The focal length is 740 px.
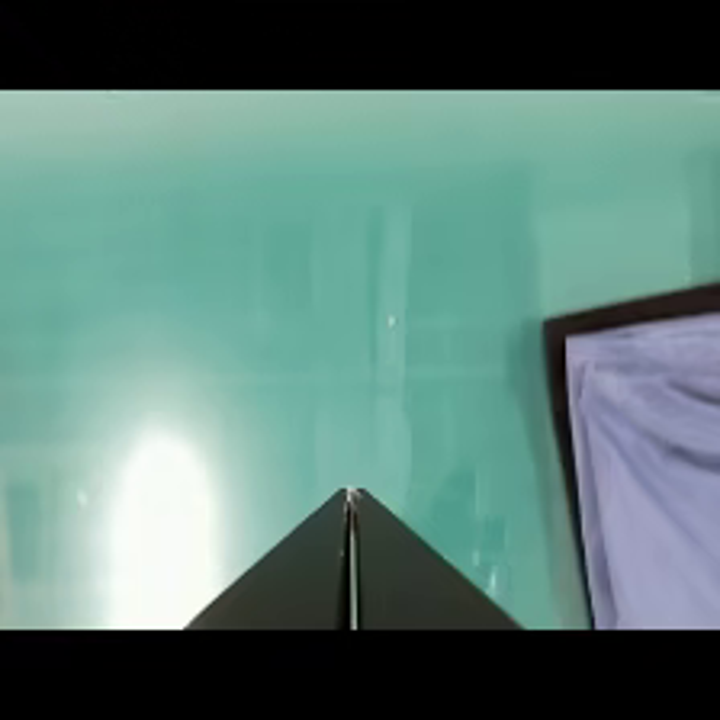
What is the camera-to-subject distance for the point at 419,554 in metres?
0.128

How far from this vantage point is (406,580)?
0.386 feet

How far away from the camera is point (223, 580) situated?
52.9 cm

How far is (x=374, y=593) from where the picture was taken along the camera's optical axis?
0.121 meters

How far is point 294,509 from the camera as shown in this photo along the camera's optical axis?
0.529 m

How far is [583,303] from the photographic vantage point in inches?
20.25

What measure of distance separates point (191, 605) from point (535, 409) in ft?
0.924

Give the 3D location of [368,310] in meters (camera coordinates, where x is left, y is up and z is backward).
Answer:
(-0.040, 0.066, -0.538)

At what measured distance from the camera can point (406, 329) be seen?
53.3 cm

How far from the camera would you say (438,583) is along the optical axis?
11.6cm

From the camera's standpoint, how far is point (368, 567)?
0.419 feet

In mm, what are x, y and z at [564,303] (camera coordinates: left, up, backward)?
(-176, 68, -517)

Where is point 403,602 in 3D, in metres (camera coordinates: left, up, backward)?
(-0.014, -0.030, -0.110)
